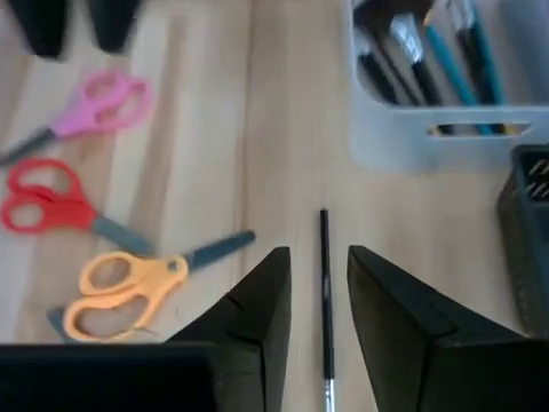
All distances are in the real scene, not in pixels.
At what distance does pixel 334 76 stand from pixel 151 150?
0.154 metres

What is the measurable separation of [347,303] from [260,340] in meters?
0.180

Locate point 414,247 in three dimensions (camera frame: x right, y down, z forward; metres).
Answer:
(0.091, 0.027, 0.239)

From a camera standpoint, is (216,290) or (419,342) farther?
(216,290)

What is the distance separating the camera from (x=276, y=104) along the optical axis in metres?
0.290

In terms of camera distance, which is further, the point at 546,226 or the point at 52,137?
the point at 52,137

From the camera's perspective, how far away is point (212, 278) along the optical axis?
24.2 cm

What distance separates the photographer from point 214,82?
0.990 ft

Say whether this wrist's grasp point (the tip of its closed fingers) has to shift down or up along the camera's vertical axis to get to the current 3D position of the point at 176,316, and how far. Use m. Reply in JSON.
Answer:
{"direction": "down", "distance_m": 0.051}

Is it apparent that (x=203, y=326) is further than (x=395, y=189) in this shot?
No

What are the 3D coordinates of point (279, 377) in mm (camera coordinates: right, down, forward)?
(1, 37, 81)

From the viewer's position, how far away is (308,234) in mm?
248

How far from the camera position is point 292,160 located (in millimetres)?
270

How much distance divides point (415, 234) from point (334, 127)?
0.321 feet

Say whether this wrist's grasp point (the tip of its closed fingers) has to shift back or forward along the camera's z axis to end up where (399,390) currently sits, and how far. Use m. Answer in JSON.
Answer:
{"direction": "back", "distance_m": 0.034}

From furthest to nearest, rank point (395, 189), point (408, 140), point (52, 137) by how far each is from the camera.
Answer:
point (52, 137)
point (395, 189)
point (408, 140)

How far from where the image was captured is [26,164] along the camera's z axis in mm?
279

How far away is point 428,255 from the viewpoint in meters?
0.236

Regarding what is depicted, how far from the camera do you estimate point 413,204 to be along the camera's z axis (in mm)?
250

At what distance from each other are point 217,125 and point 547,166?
222 mm

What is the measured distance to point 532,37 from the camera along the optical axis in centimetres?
26.4

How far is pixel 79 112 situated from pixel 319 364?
0.830ft

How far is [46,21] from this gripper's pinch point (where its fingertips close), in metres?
0.117

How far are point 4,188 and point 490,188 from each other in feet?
1.140

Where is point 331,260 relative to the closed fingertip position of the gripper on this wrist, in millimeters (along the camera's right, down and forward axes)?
(21, 17, 132)

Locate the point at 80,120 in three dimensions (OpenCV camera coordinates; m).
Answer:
(-0.148, -0.065, 0.289)

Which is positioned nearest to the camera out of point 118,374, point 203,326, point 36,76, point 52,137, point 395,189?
point 118,374
